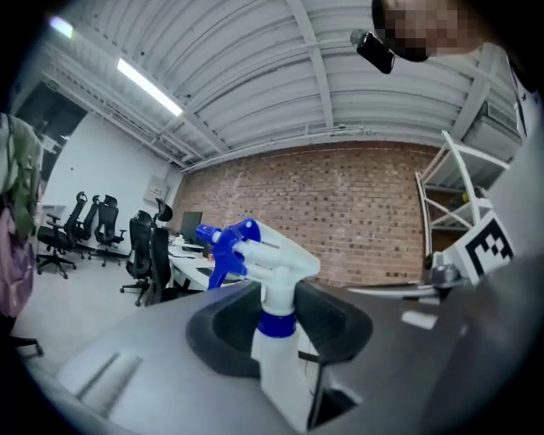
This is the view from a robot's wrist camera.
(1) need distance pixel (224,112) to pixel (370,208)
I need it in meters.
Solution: 2.26 meters
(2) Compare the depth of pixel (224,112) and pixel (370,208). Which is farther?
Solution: pixel (224,112)
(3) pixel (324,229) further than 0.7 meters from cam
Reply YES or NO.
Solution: YES
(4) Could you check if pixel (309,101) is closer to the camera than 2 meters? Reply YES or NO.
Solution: YES
